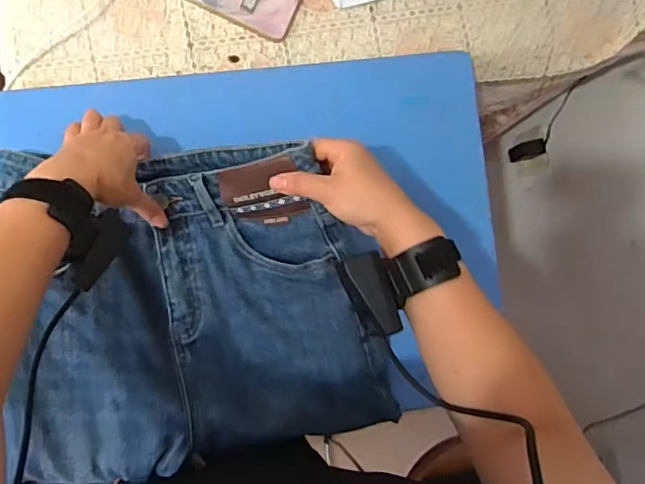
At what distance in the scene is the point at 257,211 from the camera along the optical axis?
0.492 metres

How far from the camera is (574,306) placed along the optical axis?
92.1 centimetres

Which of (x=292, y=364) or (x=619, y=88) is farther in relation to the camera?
(x=619, y=88)

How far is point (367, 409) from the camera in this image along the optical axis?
557 millimetres

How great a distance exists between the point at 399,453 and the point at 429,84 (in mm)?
1000

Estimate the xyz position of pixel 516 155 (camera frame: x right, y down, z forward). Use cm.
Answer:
(35.6, -15.8, 103.3)

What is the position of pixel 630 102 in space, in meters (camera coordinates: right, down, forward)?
(0.450, -0.204, 0.845)

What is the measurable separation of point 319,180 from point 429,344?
0.163m

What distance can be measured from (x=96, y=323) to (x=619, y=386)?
77.7cm

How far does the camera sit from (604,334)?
0.867 meters

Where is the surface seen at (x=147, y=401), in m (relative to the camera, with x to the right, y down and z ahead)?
(-0.181, 0.165, 0.510)

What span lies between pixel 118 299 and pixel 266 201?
0.606ft

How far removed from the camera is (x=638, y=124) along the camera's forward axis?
32.94 inches

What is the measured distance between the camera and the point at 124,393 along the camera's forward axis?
50.6 cm

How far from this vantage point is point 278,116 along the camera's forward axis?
0.605 meters

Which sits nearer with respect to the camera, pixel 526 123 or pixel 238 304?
pixel 238 304

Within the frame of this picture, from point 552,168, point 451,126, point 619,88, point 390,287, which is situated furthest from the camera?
point 552,168

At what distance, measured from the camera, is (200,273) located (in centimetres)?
52.1

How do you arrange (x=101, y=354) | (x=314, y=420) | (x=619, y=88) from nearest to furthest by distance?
(x=101, y=354) → (x=314, y=420) → (x=619, y=88)

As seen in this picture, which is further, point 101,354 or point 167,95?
point 167,95

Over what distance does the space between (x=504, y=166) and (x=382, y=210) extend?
0.806 metres

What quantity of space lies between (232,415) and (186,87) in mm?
365

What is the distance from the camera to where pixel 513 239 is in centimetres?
117.4
